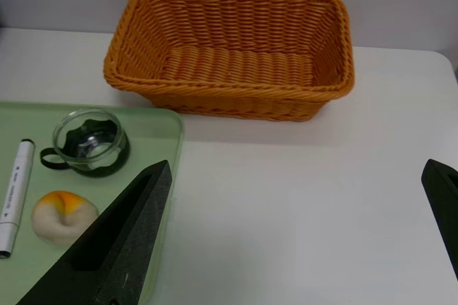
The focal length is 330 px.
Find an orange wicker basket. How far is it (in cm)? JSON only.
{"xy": [242, 59], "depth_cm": 49.2}
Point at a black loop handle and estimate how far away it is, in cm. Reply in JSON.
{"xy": [48, 151], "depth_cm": 37.1}
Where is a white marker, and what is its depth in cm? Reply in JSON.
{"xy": [14, 197], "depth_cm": 37.4}
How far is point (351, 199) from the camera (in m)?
0.403
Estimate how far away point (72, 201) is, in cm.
36.0
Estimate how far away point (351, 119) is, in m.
0.462
